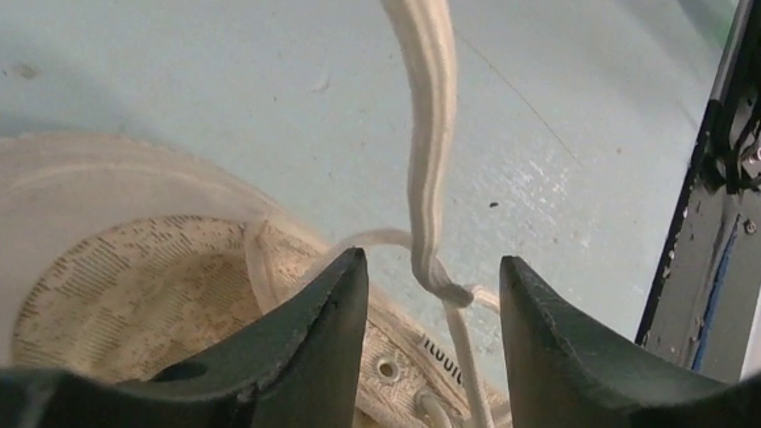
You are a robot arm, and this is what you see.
The gripper is, relative to the shoe seen at (83, 254) in this image, on the right.
The gripper lines up with the thin dark scratch seen at (470, 45) by moving to the right.
In image terms, the vertical direction the thin dark scratch seen at (470, 45) must move to reach the shoe seen at (83, 254) is down.
the shoe seen at (83, 254) is the destination; in depth from the camera, the thin dark scratch seen at (470, 45) goes closer
